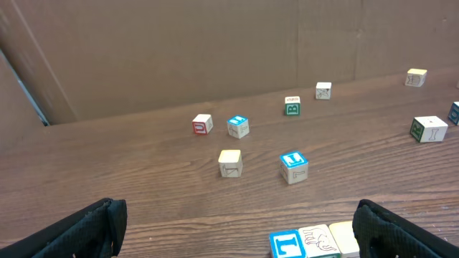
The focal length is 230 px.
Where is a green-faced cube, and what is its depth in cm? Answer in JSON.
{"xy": [292, 100], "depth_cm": 47.3}
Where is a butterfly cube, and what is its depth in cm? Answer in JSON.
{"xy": [294, 162], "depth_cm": 31.4}
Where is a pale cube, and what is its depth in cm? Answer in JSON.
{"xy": [230, 160], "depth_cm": 33.8}
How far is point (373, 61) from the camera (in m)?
0.573
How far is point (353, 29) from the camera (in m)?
0.532
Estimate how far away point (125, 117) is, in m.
0.610
